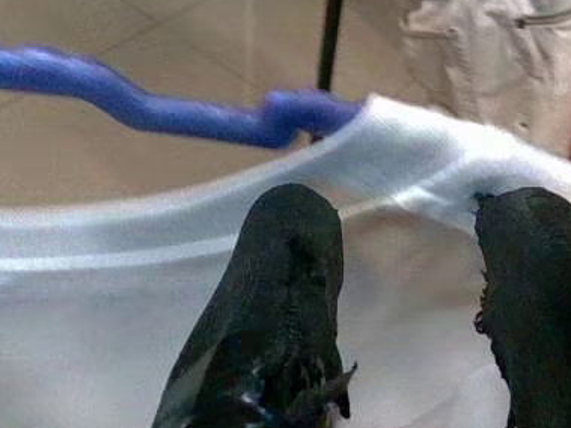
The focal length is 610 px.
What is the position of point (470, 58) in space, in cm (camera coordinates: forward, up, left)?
(52.7, 14.1, -16.9)

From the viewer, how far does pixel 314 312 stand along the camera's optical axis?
7.0 cm

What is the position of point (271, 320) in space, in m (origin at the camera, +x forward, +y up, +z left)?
(0.066, -0.011, 0.001)

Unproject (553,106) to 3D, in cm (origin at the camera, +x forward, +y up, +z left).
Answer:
(46.2, 8.6, -21.6)

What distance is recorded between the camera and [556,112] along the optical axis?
465 mm

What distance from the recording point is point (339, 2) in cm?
75.4

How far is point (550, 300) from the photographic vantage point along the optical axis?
0.068 meters

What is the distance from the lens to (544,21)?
43.4 cm

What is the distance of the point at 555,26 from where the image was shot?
1.404ft

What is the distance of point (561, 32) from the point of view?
0.426 m

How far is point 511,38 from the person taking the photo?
472 mm

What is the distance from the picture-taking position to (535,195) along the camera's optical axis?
0.087 m
